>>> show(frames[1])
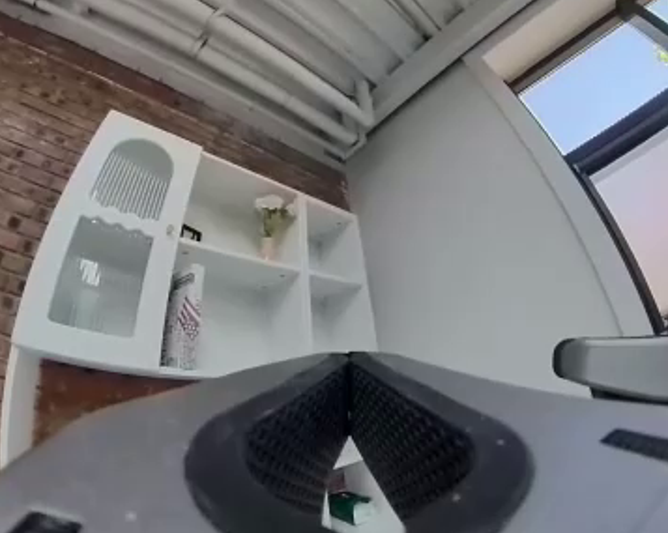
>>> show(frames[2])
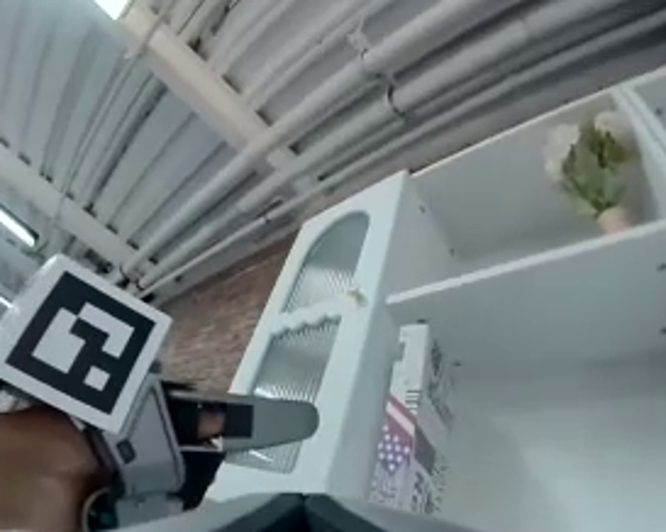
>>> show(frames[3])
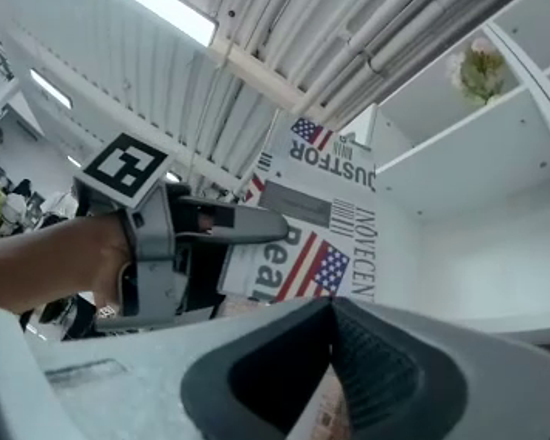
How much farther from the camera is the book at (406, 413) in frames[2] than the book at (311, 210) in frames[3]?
13.6 centimeters

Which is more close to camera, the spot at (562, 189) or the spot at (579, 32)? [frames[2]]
The spot at (562, 189)

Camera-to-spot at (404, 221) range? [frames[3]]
55.0 centimeters

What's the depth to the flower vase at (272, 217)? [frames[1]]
99.9 centimeters

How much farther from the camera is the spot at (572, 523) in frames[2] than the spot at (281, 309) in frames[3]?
26.3 centimeters

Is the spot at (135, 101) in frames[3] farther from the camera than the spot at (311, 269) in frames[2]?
Yes

